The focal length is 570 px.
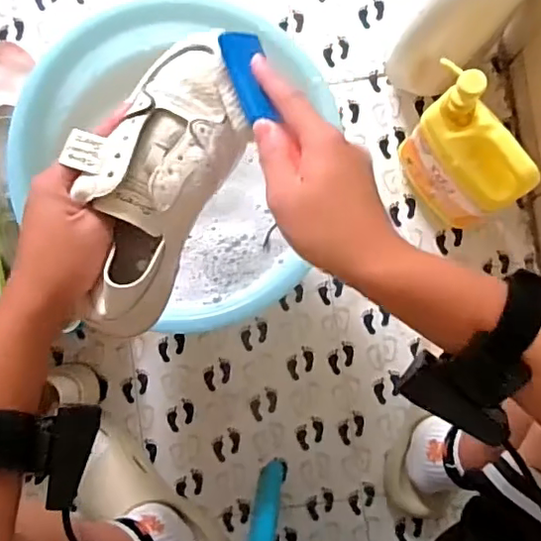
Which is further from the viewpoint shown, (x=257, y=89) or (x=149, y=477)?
(x=149, y=477)

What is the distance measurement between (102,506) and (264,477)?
0.221 meters

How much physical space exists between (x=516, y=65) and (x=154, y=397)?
0.714m

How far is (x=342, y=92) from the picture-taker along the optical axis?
869 millimetres

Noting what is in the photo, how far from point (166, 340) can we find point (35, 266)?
45.5cm

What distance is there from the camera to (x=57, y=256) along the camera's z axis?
40.6cm

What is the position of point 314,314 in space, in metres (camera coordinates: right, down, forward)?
(0.065, 0.065, 0.836)

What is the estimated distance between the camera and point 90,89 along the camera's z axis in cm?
65.1

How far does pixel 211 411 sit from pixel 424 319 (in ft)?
1.816

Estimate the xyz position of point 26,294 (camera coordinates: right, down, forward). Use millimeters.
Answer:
(-168, 17, 390)

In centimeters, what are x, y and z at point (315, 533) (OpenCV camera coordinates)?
(6.5, 37.9, 81.4)

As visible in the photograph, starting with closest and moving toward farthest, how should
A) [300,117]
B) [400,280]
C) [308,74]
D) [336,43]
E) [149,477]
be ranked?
[400,280] → [300,117] → [308,74] → [149,477] → [336,43]

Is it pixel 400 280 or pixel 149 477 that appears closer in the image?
pixel 400 280

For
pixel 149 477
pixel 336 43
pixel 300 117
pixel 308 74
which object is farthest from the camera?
pixel 336 43

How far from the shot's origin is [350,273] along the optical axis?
352 mm

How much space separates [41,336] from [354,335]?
52.3 cm

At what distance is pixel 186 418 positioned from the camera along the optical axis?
830mm

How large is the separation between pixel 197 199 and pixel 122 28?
0.965 feet

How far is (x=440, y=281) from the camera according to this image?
328mm

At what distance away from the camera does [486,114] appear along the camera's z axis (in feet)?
2.152

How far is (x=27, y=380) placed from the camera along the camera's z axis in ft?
1.246

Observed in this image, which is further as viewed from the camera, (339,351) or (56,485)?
(339,351)

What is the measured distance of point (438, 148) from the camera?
0.685 metres
